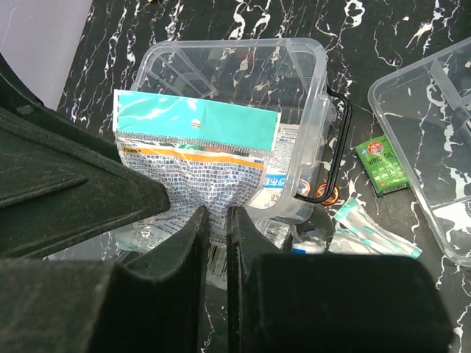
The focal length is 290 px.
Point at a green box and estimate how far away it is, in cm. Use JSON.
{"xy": [375, 152], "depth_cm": 30.4}
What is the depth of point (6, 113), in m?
0.11
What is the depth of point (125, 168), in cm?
12.3
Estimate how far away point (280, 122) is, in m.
0.38
